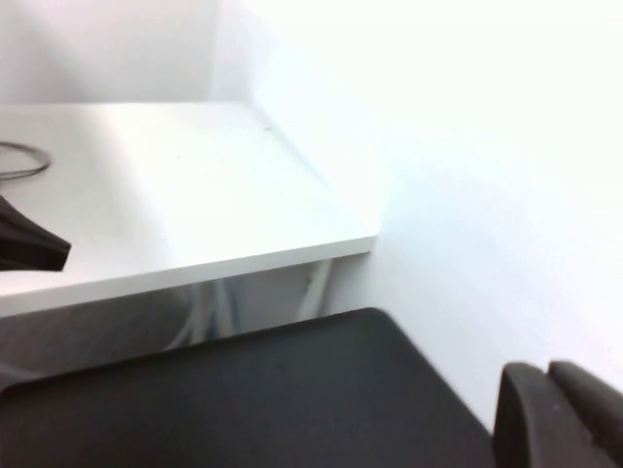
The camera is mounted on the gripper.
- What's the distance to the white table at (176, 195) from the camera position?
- 101.7 cm
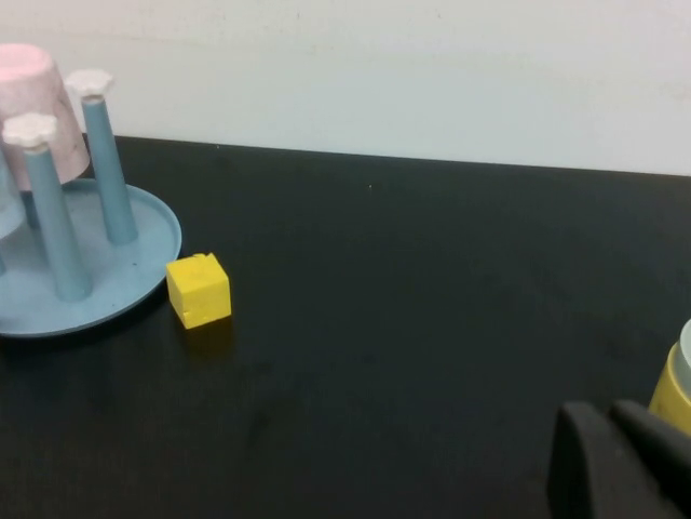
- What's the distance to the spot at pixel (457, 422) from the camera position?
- 40.5 cm
